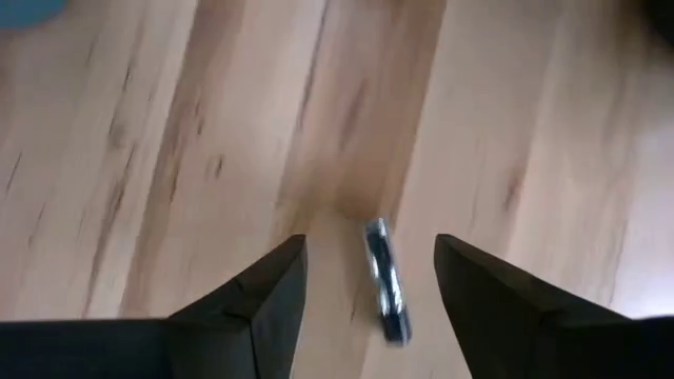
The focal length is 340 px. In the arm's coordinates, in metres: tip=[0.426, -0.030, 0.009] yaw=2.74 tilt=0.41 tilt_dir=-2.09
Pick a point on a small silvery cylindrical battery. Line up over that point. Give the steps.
Small silvery cylindrical battery: pixel (385, 281)
Where the gripper would land: (369, 245)
Gap right in the image ≈ 0.005 m
Gap up in the image ≈ -0.013 m
Image right, in the arm's axes = (cos(yaw), sin(yaw)) = (cos(2.74), sin(2.74)) = (-0.920, 0.391)
Image up, in the arm's axes = (-sin(yaw), cos(yaw)) = (-0.391, -0.920)
Move = gap right · image right + gap up · image up = 0.005 · (-0.920, 0.391) + (-0.013) · (-0.391, -0.920) = (0.000, 0.014) m
Target = tip + move = (0.426, -0.030) + (0.000, 0.014) = (0.426, -0.016) m
Length of the move = √(0.000² + 0.014²) = 0.014 m
Lined up before the move (within 0.02 m)? 0.014 < 0.02, so yes
